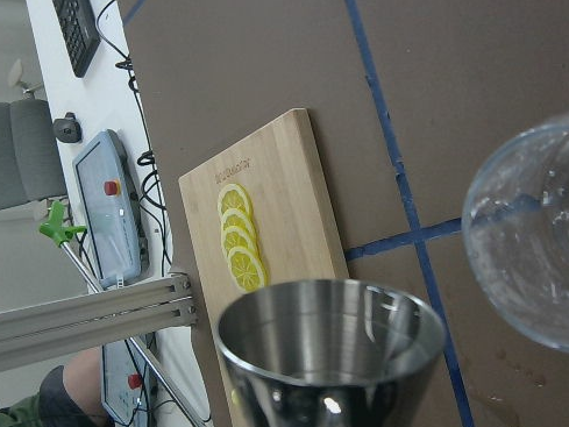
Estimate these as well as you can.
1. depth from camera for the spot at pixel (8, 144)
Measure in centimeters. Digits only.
216.9
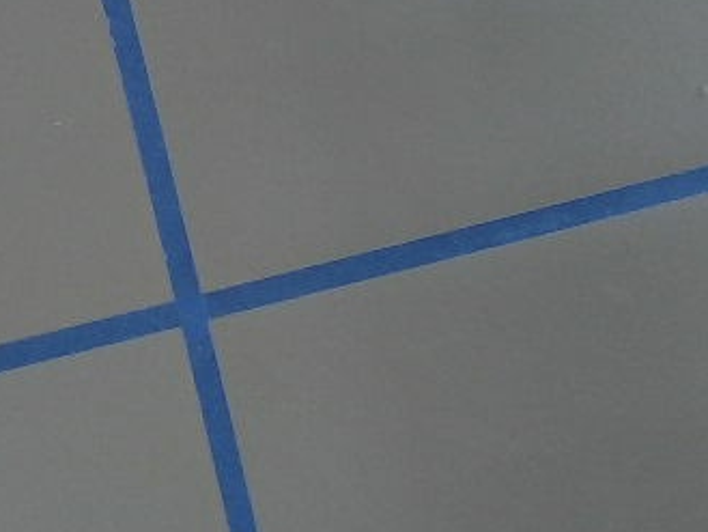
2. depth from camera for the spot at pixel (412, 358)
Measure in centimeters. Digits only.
37.6
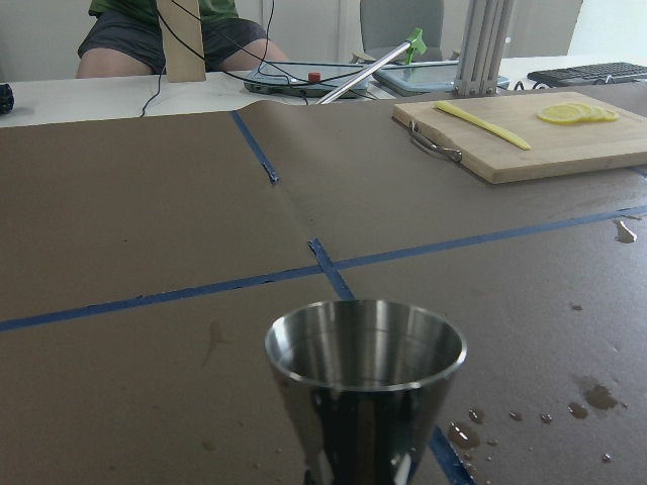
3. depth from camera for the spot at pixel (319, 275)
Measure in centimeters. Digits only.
34.6
